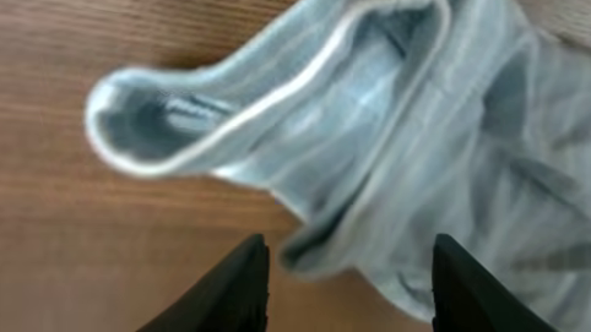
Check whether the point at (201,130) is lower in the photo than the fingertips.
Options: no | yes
no
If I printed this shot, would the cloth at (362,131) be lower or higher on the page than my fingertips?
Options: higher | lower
higher
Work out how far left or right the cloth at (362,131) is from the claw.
right by 0.003 m
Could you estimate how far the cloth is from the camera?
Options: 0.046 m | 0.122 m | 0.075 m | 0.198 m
0.122 m
